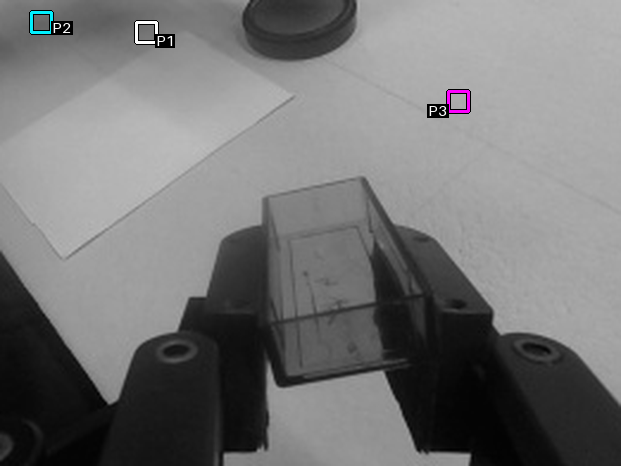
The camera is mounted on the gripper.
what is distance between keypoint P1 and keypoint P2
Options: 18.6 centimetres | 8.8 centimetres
8.8 centimetres
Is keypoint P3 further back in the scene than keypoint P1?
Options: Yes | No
No
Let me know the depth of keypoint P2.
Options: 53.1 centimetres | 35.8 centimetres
35.8 centimetres
